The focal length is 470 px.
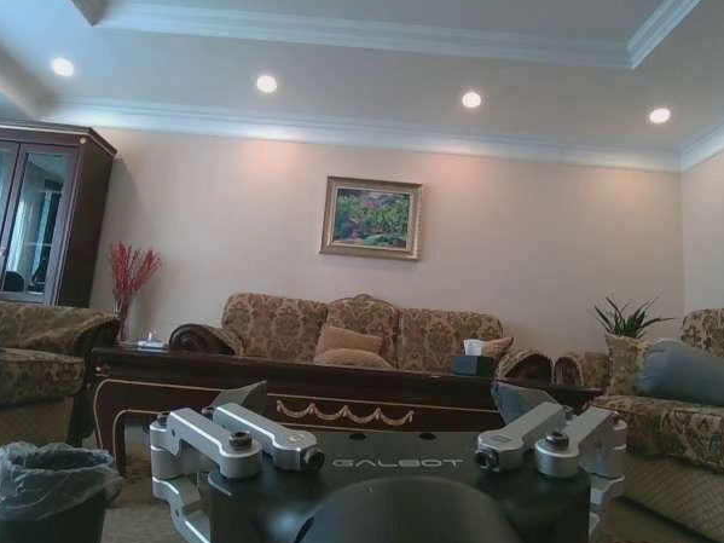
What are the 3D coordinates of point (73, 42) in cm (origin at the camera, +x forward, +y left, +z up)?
(322.7, 197.5, 156.3)

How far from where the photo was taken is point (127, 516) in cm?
144.0

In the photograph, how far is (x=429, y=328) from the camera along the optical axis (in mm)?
3398

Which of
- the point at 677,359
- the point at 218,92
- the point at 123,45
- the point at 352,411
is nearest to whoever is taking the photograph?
the point at 352,411

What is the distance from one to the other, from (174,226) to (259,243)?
702 millimetres

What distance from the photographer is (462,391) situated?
155.1 centimetres

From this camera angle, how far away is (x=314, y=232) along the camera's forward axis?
3.84m

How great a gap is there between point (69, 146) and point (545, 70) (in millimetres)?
3413

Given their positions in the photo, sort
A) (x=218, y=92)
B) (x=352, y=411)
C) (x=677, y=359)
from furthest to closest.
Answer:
(x=218, y=92)
(x=677, y=359)
(x=352, y=411)

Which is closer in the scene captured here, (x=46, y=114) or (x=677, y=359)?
(x=677, y=359)

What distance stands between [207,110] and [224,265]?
132.5 centimetres

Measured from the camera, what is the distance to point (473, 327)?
11.182ft

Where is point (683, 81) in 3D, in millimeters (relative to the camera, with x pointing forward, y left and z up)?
(3176, -2147, 1268)

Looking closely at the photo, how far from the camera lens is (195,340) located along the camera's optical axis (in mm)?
2763

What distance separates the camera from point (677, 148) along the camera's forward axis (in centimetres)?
404.4

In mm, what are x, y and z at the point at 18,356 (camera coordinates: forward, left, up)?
(1718, 1270, -313)

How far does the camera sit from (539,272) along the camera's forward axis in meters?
3.82

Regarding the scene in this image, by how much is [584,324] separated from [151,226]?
11.656 ft

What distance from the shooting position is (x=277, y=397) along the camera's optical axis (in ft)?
5.07

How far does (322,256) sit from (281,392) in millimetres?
2317

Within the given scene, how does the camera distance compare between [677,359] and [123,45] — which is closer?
[677,359]

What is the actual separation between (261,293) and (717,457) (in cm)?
298.8
